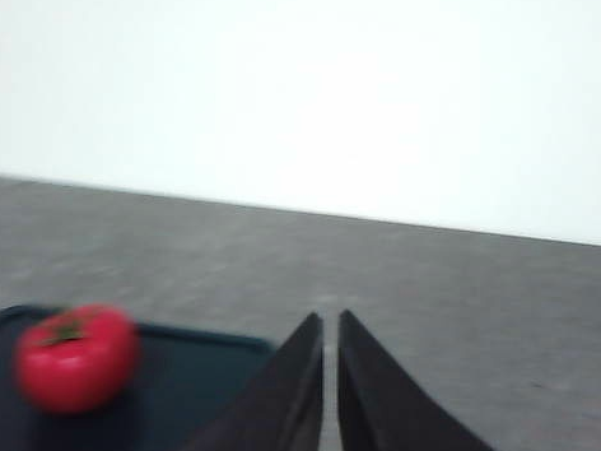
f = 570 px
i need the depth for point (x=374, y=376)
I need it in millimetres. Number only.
93
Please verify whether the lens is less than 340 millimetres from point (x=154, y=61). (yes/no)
No
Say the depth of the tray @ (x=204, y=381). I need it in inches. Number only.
18.9
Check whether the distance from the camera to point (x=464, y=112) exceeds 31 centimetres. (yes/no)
Yes
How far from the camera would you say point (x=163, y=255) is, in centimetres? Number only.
66.0
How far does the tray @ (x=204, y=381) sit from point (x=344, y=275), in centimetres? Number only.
21.1
